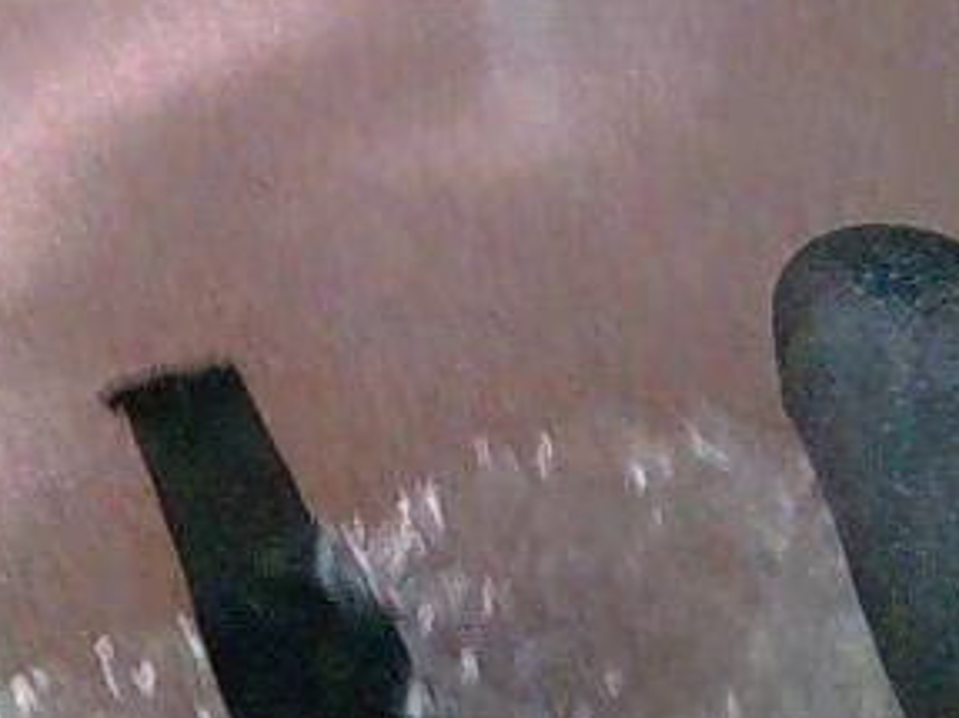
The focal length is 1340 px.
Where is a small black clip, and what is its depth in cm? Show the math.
Location: (275, 612)
Opposite edges: (209, 659), (374, 594)
Span in the image = √((374 − 209)² + (659 − 594)²) = 177 px
Real span ≈ 1.7 cm
Distance = focal length × real span ÷ span in the image = 1340 × 1.7 ÷ 177 = 12.9 cm
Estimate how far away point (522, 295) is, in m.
0.16
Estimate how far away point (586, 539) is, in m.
0.12
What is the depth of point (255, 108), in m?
0.19
